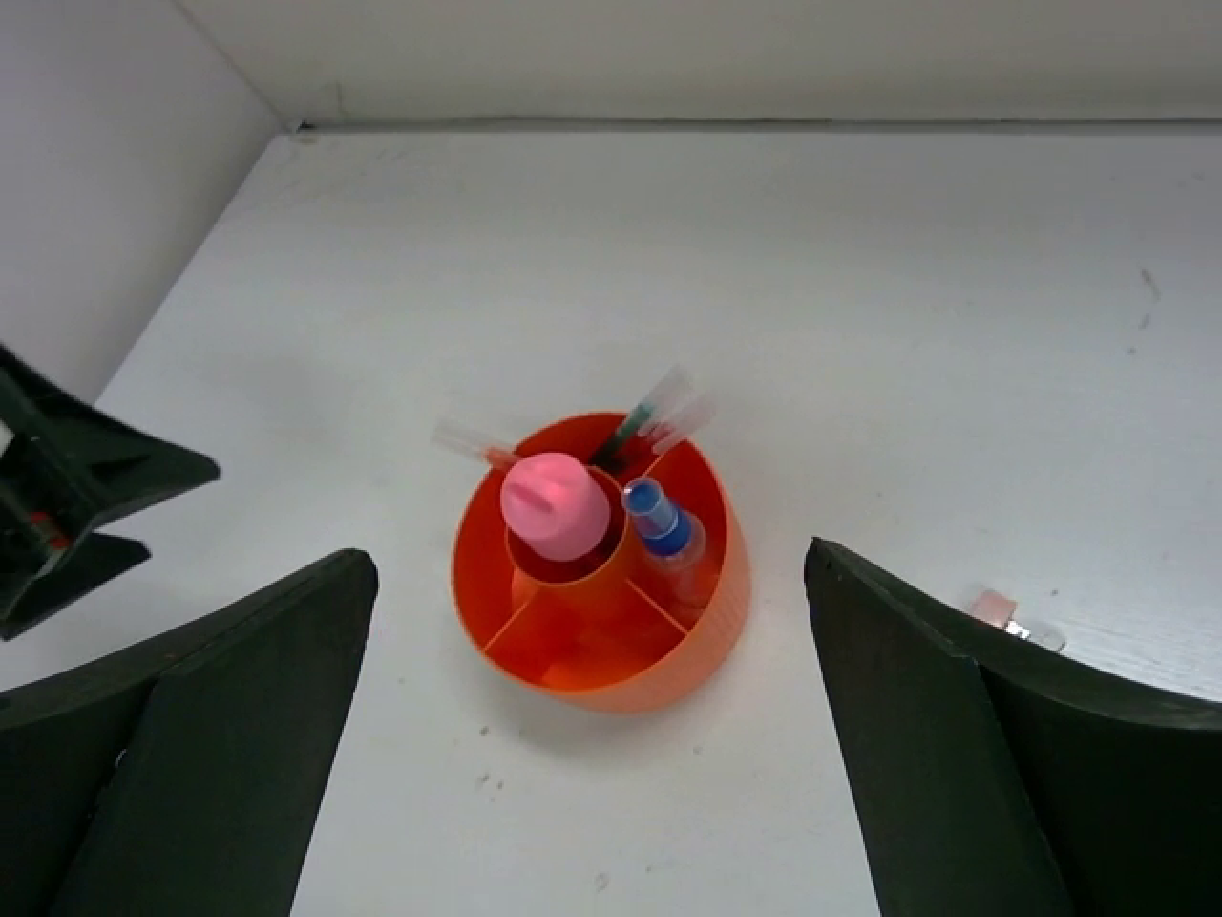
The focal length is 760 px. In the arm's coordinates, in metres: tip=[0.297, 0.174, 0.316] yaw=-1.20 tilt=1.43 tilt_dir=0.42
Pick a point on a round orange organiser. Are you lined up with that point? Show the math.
Round orange organiser: pixel (596, 640)
Spot straight below the gripper: (786, 781)
Offset right in the picture ≈ -0.091 m
Offset up in the picture ≈ 0.074 m
Picture right, in the arm's axes = (cos(yaw), sin(yaw)) = (cos(-1.20), sin(-1.20)) = (0.362, -0.932)
Picture up, in the arm's axes = (-sin(yaw), cos(yaw)) = (0.932, 0.362)
Move = offset right · picture right + offset up · picture up = -0.091 · (0.362, -0.932) + 0.074 · (0.932, 0.362) = (0.036, 0.112) m
Target = tip + move = (0.297, 0.174) + (0.036, 0.112) = (0.333, 0.286) m
Distance to move = √(0.036² + 0.112²) = 0.118 m
Lined up (within 0.02 m)? 0.118 ≥ 0.02, so no
